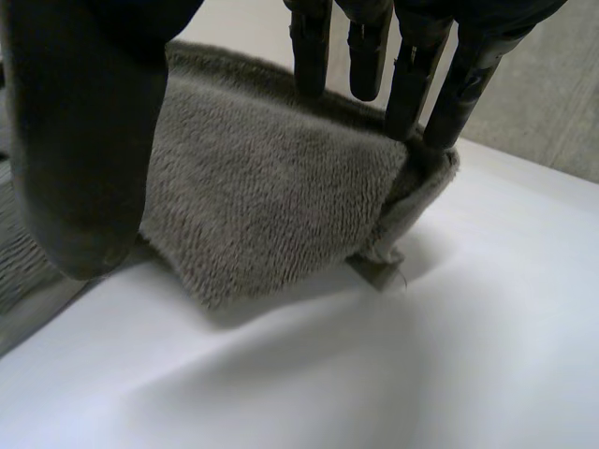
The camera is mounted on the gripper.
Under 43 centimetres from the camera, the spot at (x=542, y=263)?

Yes

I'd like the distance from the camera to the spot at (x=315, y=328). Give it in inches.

~7.5 inches

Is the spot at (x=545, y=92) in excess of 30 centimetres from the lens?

Yes

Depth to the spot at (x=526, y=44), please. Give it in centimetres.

~55.2 centimetres

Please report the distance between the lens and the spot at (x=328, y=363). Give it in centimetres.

~17.3 centimetres

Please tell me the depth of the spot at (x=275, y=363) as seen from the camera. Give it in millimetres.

~170 millimetres

